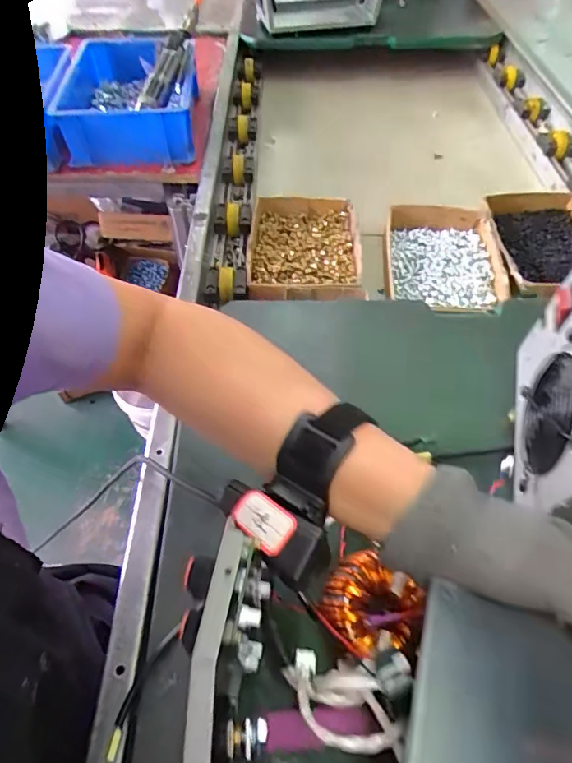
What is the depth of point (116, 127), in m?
0.764
